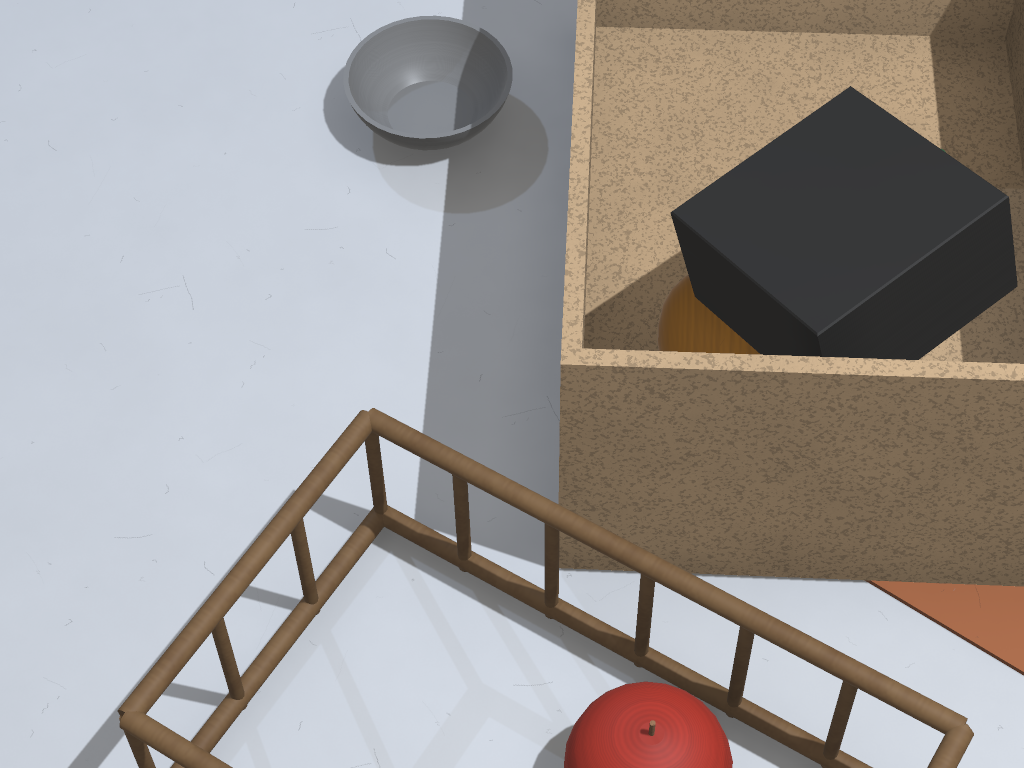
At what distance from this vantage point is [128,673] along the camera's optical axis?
35.99 inches

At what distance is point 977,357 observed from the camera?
1008mm

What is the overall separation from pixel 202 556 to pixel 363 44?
328 millimetres

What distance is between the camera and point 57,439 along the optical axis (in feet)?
3.255

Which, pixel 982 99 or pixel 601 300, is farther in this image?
pixel 982 99

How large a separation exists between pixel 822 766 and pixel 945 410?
182 mm

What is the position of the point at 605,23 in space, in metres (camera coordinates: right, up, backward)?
(0.056, 0.216, -1.150)

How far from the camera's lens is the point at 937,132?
3.608 feet

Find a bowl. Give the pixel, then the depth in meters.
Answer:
[428, 81], 1.131 meters

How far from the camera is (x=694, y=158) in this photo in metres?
1.091

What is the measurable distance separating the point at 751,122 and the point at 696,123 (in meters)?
0.032

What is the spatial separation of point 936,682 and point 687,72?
0.405 metres

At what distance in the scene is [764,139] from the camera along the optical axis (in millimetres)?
1098

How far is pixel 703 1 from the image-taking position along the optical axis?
1131mm

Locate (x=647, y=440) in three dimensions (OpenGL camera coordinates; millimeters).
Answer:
(60, -25, -845)

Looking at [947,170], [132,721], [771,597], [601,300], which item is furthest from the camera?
[601,300]

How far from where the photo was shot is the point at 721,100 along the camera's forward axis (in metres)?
1.116

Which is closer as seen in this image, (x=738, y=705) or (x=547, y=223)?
(x=738, y=705)
